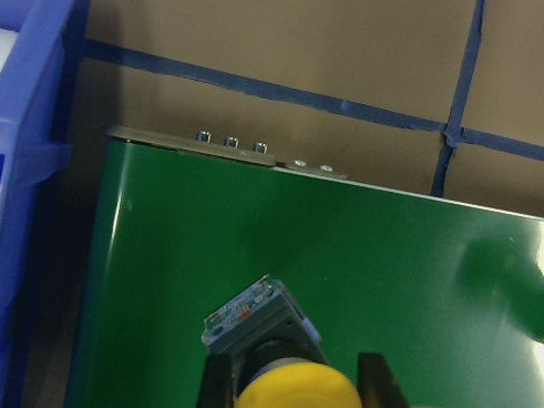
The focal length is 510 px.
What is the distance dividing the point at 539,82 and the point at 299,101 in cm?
16.5

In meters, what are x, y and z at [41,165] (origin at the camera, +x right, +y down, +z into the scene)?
(-0.104, -0.017, 0.227)

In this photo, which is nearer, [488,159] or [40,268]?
[40,268]

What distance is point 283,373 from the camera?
0.146 metres

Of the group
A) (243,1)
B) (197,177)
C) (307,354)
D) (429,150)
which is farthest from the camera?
(429,150)

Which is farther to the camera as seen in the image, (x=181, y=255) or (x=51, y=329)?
(x=51, y=329)

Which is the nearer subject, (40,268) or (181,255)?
(181,255)

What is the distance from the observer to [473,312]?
0.901ft

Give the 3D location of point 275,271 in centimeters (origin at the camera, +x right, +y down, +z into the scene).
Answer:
(0.2, 3.2, 24.7)

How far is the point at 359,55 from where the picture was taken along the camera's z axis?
31.2 centimetres

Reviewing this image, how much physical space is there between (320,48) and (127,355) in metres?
0.201

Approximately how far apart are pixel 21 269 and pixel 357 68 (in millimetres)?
224

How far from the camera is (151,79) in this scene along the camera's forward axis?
0.936ft

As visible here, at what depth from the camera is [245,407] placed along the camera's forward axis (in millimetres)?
143

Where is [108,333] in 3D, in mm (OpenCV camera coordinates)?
(-75, 59, 234)

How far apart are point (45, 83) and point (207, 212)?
88 mm

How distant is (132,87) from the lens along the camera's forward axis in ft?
0.929

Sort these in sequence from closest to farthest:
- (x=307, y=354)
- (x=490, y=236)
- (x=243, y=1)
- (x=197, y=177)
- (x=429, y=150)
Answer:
1. (x=307, y=354)
2. (x=197, y=177)
3. (x=490, y=236)
4. (x=243, y=1)
5. (x=429, y=150)

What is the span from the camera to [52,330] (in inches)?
11.41

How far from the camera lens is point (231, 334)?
0.191m

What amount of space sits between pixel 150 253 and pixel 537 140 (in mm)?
271

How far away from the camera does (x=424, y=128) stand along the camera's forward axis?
33.0 centimetres

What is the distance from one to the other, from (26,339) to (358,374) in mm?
211
